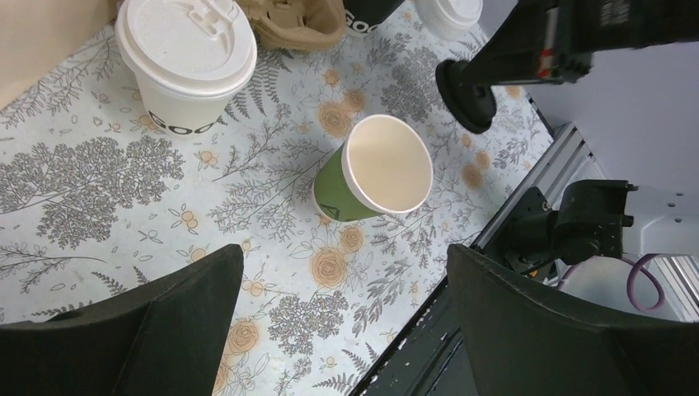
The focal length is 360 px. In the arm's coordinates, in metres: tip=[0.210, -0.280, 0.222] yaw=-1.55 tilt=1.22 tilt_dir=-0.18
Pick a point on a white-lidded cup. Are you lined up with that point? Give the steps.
White-lidded cup: at (185, 39)
Going straight down, the gripper lands at: (240, 281)
Error right in the image ≈ -0.074 m
Error up in the image ≈ 0.149 m
Image right, in the arm's axes = (cos(yaw), sin(yaw)) = (cos(-1.55), sin(-1.55)) = (0.021, -1.000)
Image up, in the arm's axes = (-sin(yaw), cos(yaw)) = (1.000, 0.021)
Move = error right × image right + error up × image up = -0.074 × (0.021, -1.000) + 0.149 × (1.000, 0.021) = (0.147, 0.077) m
Goal = tip + move = (0.210, -0.280) + (0.147, 0.077) = (0.357, -0.203) m
Length of the move = √(0.147² + 0.077²) = 0.166 m
Lined up (within 0.02 m)? 0.166 ≥ 0.02, so no
